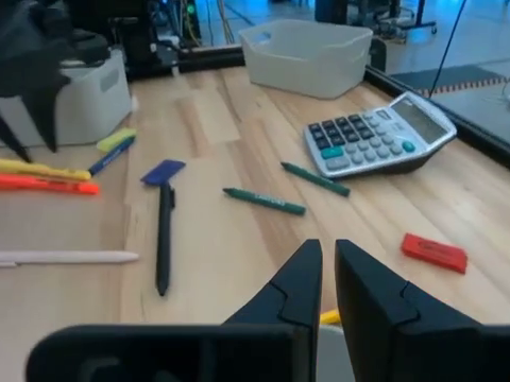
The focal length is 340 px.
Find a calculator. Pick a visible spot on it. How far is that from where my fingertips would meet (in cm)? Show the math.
Where the fingertips would meet: at (333, 253), depth ≈ 10.9 cm
Calculator: at (385, 139), depth ≈ 37.8 cm
Forward = object depth - fingertip depth = 37.8 - 10.9 = 26.9 cm
Right of the fingertips ≈ 8.3 cm
Down from the fingertips ≈ -7.9 cm
Distance = √(forward² + right² + down²) = √(26.9² + 8.3² + (-7.9)²) = 29.2 cm
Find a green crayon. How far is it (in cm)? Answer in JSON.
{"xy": [265, 201], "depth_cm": 32.5}
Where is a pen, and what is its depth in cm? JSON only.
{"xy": [125, 143], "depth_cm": 42.1}
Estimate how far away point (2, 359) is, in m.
0.210
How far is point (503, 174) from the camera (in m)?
0.365
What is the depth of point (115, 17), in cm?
57.4
